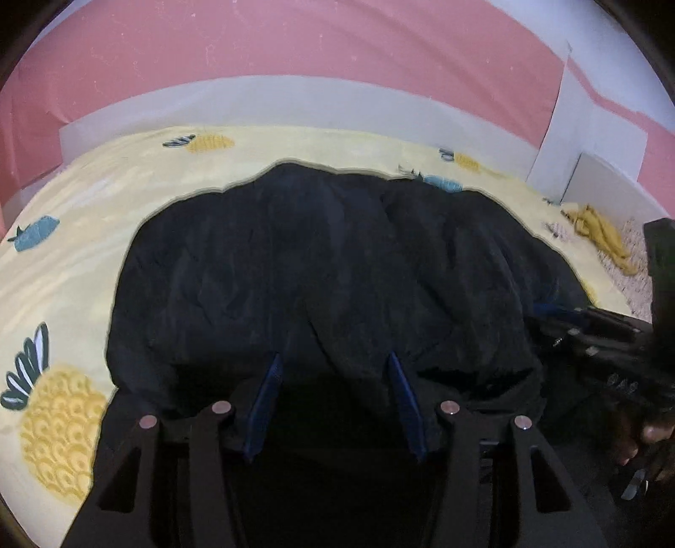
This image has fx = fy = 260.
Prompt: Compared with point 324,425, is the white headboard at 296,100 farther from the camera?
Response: yes

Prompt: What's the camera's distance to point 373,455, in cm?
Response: 9.8 cm.

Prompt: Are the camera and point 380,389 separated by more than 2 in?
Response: yes

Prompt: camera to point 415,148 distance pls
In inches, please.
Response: Its depth is about 24.6 in.

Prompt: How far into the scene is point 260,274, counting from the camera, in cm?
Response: 13.2 cm or so.

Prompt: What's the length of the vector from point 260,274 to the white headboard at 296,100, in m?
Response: Estimated: 0.614 m.

